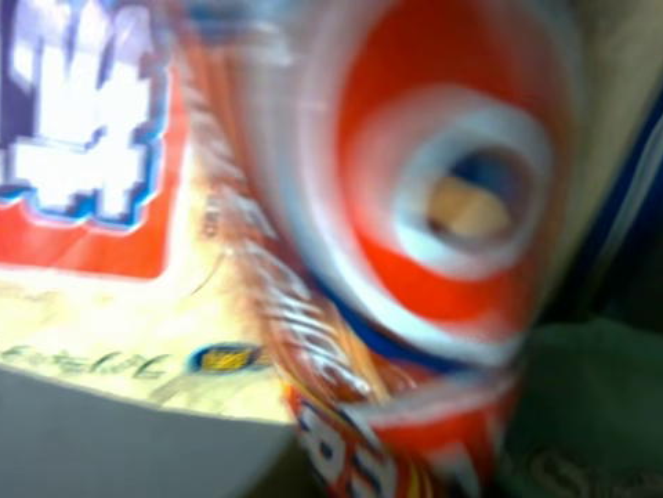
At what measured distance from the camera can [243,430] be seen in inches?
4.27

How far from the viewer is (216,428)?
4.28 inches

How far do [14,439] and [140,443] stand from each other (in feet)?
0.103

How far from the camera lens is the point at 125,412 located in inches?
4.33

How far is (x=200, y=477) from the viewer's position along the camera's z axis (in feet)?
0.370

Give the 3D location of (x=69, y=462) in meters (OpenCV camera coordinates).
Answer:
(-0.064, 0.053, 0.116)

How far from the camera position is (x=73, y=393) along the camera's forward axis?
11.1 centimetres

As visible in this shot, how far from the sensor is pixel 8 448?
116 millimetres

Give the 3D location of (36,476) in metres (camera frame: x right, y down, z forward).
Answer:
(-0.074, 0.057, 0.118)

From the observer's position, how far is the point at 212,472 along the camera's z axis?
112 millimetres

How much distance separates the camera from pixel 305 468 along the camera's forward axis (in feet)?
0.206

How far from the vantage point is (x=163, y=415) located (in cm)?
10.9

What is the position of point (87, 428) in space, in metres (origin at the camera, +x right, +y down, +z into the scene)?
(-0.058, 0.043, 0.112)
